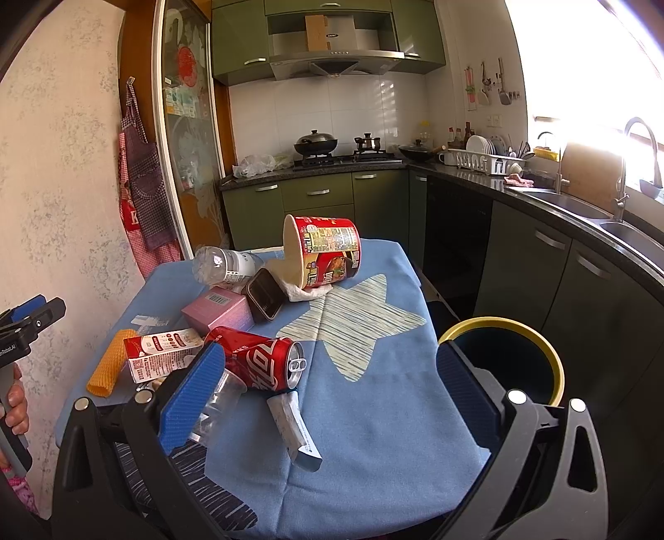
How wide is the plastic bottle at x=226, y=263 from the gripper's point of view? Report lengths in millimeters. 57mm
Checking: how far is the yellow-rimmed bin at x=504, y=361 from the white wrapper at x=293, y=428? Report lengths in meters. 0.415m
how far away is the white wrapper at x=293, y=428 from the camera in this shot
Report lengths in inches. 7.2in
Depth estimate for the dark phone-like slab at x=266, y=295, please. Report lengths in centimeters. 39.4cm
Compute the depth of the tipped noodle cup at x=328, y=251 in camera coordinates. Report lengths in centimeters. 39.1cm
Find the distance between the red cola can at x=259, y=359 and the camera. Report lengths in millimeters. 243mm
